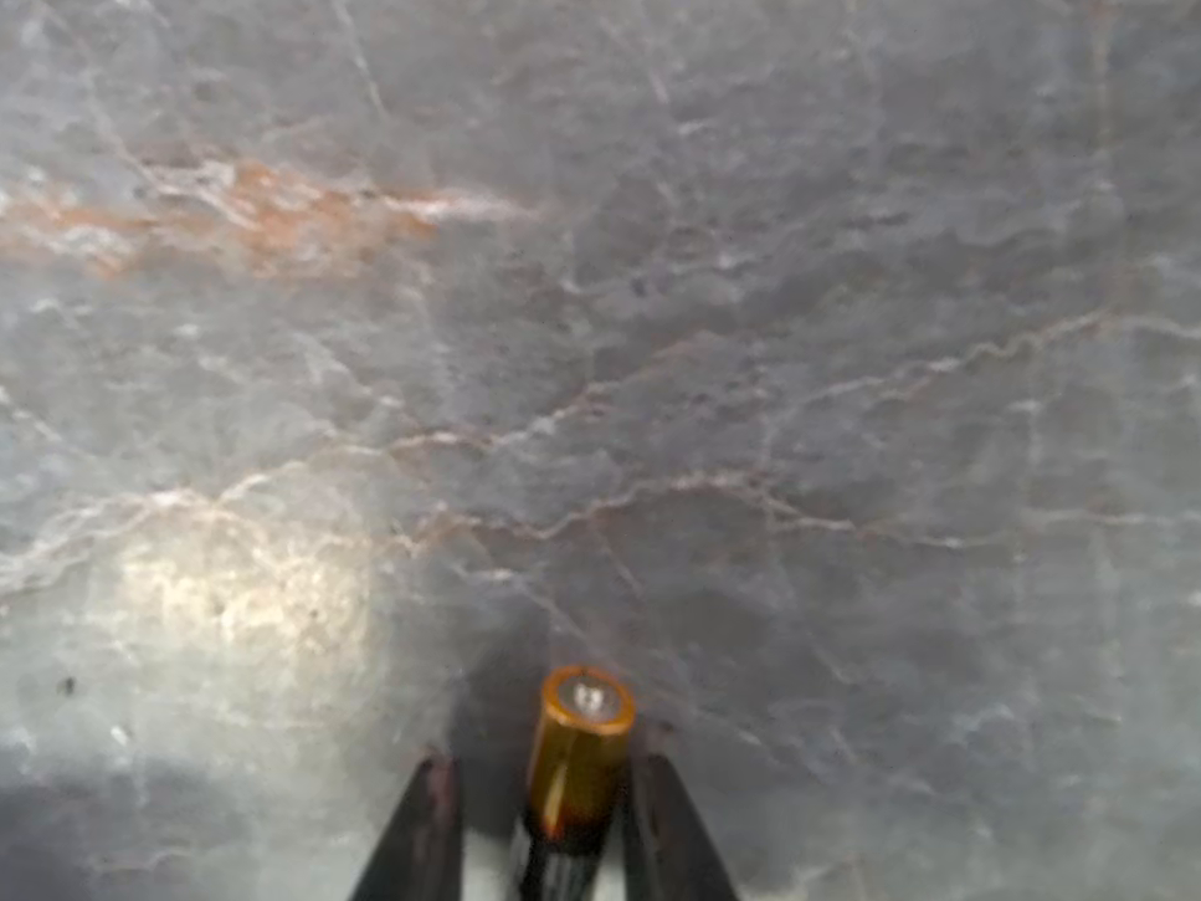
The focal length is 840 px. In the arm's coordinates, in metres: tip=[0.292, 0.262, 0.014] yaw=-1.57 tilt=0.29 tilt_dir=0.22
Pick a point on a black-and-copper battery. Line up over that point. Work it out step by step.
Black-and-copper battery: pixel (583, 707)
Where the gripper would land: (540, 815)
Offset right in the image ≈ 0.004 m
Offset up in the image ≈ 0.014 m
Image right, in the arm's axes = (cos(yaw), sin(yaw)) = (cos(-1.57), sin(-1.57)) = (0.001, -1.000)
Image up, in the arm's axes = (-sin(yaw), cos(yaw)) = (1.000, 0.001)
Move = offset right × image right + offset up × image up = 0.004 × (0.001, -1.000) + 0.014 × (1.000, 0.001) = (0.014, -0.004) m
Target = tip + move = (0.292, 0.262) + (0.014, -0.004) = (0.306, 0.258) m
Distance to move = √(0.014² + (-0.004)²) = 0.015 m
Lined up before the move (within 0.02 m)? 0.015 < 0.02, so yes
